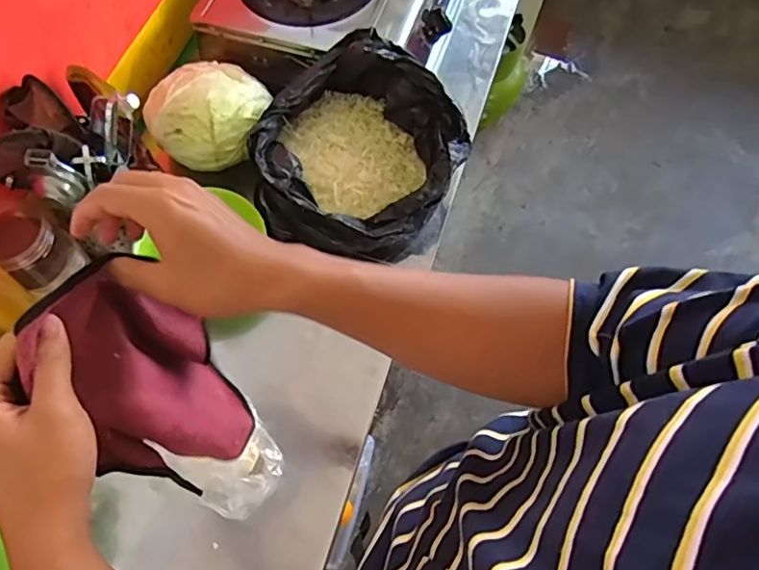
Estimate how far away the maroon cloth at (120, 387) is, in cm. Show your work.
Edge pixels: (70, 276), (197, 494)
Actual size: about 20.8 cm
Size in the image = sqrt((197 - 70)^2 + (494 - 276)^2) = 252 px
Focal length: about 540 px
Distance = focal length * actual size / size in the image = 540 * 20.8 / 252 = 44.6 cm
